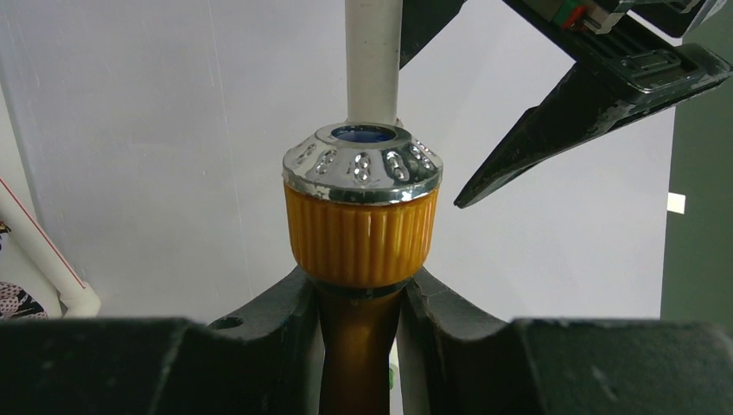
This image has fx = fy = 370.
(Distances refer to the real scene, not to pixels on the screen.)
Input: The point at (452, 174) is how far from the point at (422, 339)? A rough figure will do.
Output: 20in.
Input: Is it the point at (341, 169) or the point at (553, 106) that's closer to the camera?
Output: The point at (341, 169).
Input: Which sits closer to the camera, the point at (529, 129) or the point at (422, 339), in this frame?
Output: The point at (422, 339).
